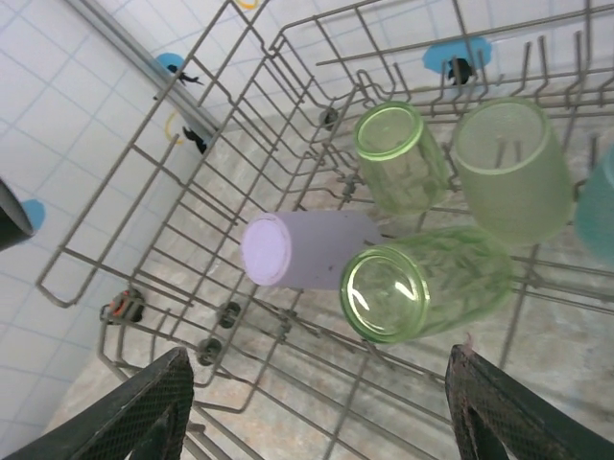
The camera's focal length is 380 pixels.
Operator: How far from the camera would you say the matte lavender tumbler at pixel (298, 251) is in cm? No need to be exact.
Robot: 30 centimeters.
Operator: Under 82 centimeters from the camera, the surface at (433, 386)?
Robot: Yep.
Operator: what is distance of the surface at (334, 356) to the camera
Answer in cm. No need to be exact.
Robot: 40 centimeters.
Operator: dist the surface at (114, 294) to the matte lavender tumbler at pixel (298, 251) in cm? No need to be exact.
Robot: 60 centimeters.
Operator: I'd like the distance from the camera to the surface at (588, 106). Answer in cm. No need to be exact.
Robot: 38 centimeters.
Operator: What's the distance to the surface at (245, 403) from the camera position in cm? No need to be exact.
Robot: 43 centimeters.
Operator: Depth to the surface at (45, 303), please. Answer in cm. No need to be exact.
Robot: 66 centimeters.
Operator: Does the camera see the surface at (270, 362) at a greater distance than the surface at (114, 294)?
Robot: Nope.
